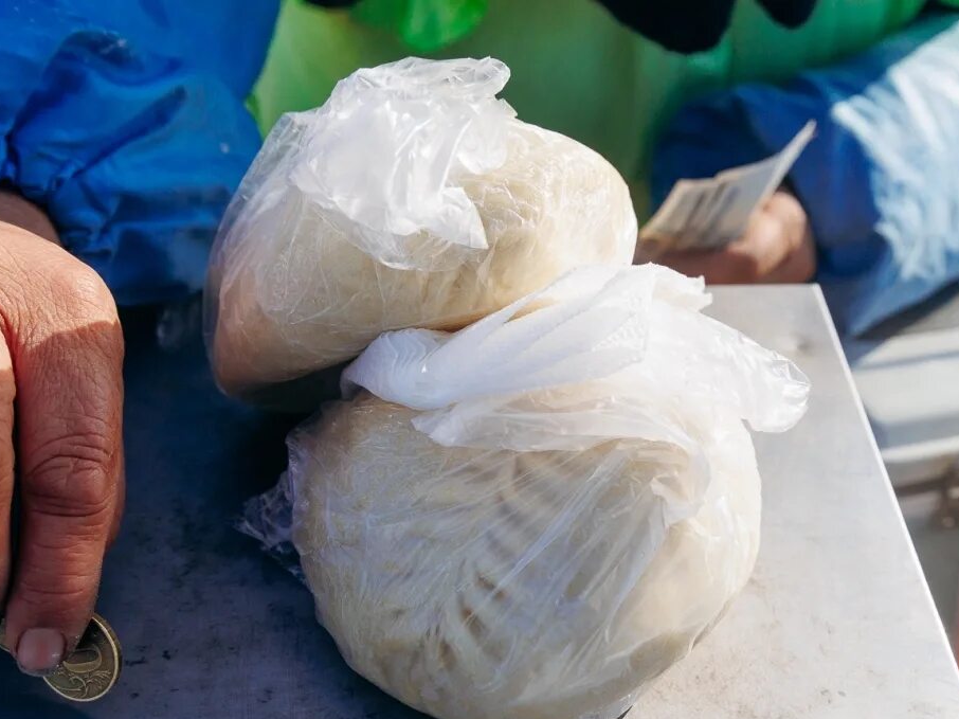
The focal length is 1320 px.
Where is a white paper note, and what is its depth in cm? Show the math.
Pixel: (718, 203)
Opposite edges: (640, 252), (814, 133)
Size in pixels = √((814 - 640)² + (252 - 133)²) = 211 px
True size ≈ 8.2 cm
Distance from the camera = focal length · true size / size in pixels = 1320 · 8.2 / 211 = 51.3 cm
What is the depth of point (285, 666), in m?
0.357
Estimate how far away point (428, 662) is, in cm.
32.5
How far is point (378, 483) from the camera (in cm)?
33.8
